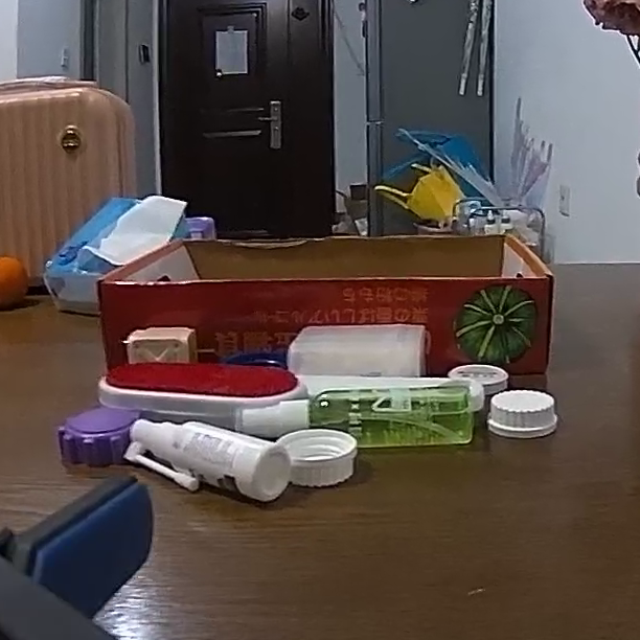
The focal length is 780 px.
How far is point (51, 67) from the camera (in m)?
3.03
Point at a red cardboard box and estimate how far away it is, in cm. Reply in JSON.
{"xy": [478, 294], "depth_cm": 52.4}
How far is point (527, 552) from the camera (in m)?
0.31
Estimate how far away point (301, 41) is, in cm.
467.0
